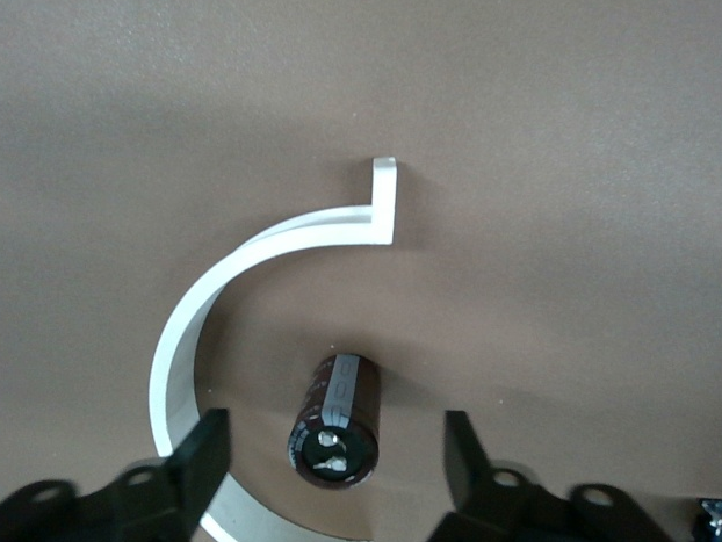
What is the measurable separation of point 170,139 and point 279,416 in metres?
0.12

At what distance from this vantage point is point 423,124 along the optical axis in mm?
160

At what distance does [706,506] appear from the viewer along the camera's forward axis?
189mm

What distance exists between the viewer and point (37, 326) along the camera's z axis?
19.2cm

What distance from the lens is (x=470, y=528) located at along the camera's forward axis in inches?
3.36

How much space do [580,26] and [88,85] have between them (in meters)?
0.17

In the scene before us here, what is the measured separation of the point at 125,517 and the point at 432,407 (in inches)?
4.88

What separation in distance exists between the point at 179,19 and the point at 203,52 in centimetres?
1.4

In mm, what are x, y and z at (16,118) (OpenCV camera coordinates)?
(-130, -58, 170)

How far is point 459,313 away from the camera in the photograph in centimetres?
17.6

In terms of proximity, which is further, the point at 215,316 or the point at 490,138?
the point at 215,316

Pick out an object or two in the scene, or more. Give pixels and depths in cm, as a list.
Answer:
- white clip (214,293): 15.7 cm
- capacitor (338,421): 14.1 cm

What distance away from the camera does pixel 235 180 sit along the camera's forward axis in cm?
17.0

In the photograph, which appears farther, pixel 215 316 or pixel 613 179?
pixel 215 316

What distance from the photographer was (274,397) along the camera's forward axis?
19.2 centimetres

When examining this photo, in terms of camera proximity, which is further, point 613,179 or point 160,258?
point 160,258

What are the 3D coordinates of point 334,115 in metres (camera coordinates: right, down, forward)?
(-0.009, -0.056, 0.161)

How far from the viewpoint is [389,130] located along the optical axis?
16.1cm
